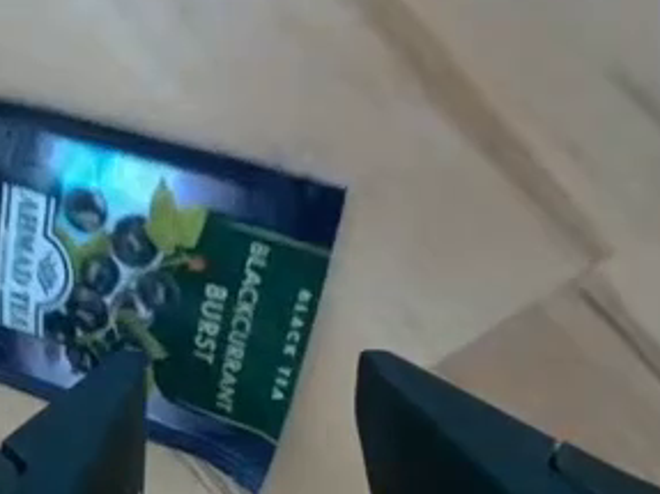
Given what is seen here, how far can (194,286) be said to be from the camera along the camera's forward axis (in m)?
0.135

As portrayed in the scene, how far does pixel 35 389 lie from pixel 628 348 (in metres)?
0.112

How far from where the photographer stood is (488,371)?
13.4 cm

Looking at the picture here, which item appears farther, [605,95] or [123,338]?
[123,338]

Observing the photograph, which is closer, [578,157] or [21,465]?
[21,465]

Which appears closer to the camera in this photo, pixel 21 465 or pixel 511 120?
pixel 21 465

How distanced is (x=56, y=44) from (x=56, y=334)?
5.7cm

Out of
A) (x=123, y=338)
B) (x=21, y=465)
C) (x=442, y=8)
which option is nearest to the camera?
(x=21, y=465)

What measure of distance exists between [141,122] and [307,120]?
1.18 inches

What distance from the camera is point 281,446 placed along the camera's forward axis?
0.477 feet

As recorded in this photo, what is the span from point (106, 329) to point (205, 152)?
0.041 meters

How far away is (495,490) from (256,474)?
0.082 meters

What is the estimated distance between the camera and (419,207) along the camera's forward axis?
127 mm

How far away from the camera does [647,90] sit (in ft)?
0.382

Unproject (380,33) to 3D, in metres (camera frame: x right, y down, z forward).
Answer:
(0.007, -0.033, 0.120)

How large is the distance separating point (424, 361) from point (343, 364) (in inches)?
0.55

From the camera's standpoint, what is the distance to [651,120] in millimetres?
117

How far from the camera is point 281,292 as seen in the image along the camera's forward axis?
133 millimetres

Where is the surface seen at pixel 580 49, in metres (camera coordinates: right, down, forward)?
(0.035, -0.029, 0.116)

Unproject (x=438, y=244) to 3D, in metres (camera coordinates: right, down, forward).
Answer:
(0.017, 0.000, 0.128)

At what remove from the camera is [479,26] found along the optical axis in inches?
4.62

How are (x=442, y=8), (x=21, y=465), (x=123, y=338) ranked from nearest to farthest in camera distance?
(x=21, y=465) < (x=442, y=8) < (x=123, y=338)

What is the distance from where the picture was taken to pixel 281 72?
12.4 centimetres
